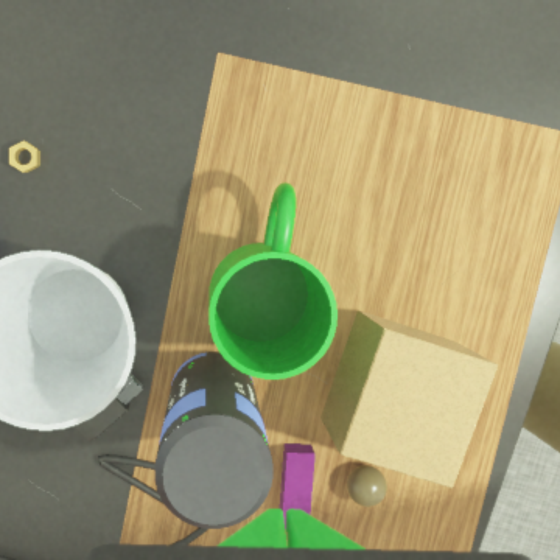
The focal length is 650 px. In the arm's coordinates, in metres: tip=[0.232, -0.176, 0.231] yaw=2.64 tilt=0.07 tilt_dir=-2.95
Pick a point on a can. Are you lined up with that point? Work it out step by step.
Can: pixel (212, 445)
Spot straight below the gripper: (235, 314)
Gap right in the picture ≈ -0.014 m
Gap up in the picture ≈ -0.037 m
Picture right, in the arm's axes = (cos(yaw), sin(yaw)) = (cos(2.64), sin(2.64)) = (-0.877, 0.481)
Picture up, in the arm's axes = (-sin(yaw), cos(yaw)) = (-0.481, -0.877)
Move = gap right × picture right + gap up × picture up = -0.014 × (-0.877, 0.481) + (-0.037) × (-0.481, -0.877) = (0.030, 0.026) m
Target = tip + move = (0.232, -0.176) + (0.030, 0.026) = (0.262, -0.150) m
Length of the move = √(0.030² + 0.026²) = 0.040 m
Lined up (within 0.02 m)? 0.040 ≥ 0.02, so no
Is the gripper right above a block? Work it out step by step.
Block: pixel (297, 478)
Spot straight below the gripper: (235, 314)
Gap right in the picture ≈ 0.041 m
Gap up in the picture ≈ -0.103 m
Picture right, in the arm's axes = (cos(yaw), sin(yaw)) = (cos(2.64), sin(2.64)) = (-0.877, 0.481)
Picture up, in the arm's axes = (-sin(yaw), cos(yaw)) = (-0.481, -0.877)
Move = gap right × picture right + gap up × picture up = 0.041 × (-0.877, 0.481) + (-0.103) × (-0.481, -0.877) = (0.014, 0.110) m
Target = tip + move = (0.232, -0.176) + (0.014, 0.110) = (0.246, -0.066) m
Length of the move = √(0.014² + 0.110²) = 0.111 m
Lined up (within 0.02 m)? 0.111 ≥ 0.02, so no
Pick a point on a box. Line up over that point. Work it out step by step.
Box: pixel (406, 399)
Spot straight below the gripper: (235, 314)
Gap right in the picture ≈ 0.093 m
Gap up in the picture ≈ -0.036 m
Picture right, in the arm's axes = (cos(yaw), sin(yaw)) = (cos(2.64), sin(2.64)) = (-0.877, 0.481)
Picture up, in the arm's axes = (-sin(yaw), cos(yaw)) = (-0.481, -0.877)
Move = gap right × picture right + gap up × picture up = 0.093 × (-0.877, 0.481) + (-0.036) × (-0.481, -0.877) = (-0.064, 0.076) m
Target = tip + move = (0.232, -0.176) + (-0.064, 0.076) = (0.168, -0.100) m
Length of the move = √((-0.064)² + 0.076²) = 0.099 m
Lined up before moving (within 0.02 m)? 0.099 ≥ 0.02, so no
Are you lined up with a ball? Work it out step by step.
Ball: pixel (366, 486)
Spot straight below the gripper: (235, 314)
Gap right in the picture ≈ 0.084 m
Gap up in the picture ≈ -0.105 m
Picture right, in the arm's axes = (cos(yaw), sin(yaw)) = (cos(2.64), sin(2.64)) = (-0.877, 0.481)
Picture up, in the arm's axes = (-sin(yaw), cos(yaw)) = (-0.481, -0.877)
Move = gap right × picture right + gap up × picture up = 0.084 × (-0.877, 0.481) + (-0.105) × (-0.481, -0.877) = (-0.023, 0.132) m
Target = tip + move = (0.232, -0.176) + (-0.023, 0.132) = (0.209, -0.044) m
Length of the move = √((-0.023)² + 0.132²) = 0.134 m
Lined up (within 0.02 m)? 0.134 ≥ 0.02, so no
